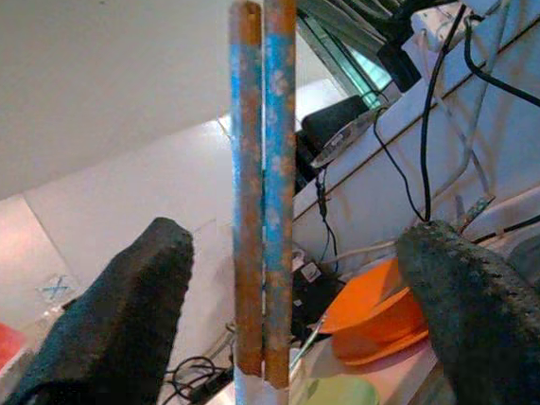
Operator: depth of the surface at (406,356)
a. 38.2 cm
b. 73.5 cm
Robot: a
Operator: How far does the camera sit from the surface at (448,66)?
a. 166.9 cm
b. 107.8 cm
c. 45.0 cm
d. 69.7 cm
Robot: c
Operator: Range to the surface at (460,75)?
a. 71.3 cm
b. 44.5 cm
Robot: b
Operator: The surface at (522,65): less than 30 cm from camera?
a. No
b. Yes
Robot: a
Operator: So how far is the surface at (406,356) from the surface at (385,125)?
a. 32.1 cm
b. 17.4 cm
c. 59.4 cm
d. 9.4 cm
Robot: a
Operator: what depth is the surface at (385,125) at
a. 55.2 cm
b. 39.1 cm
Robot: a
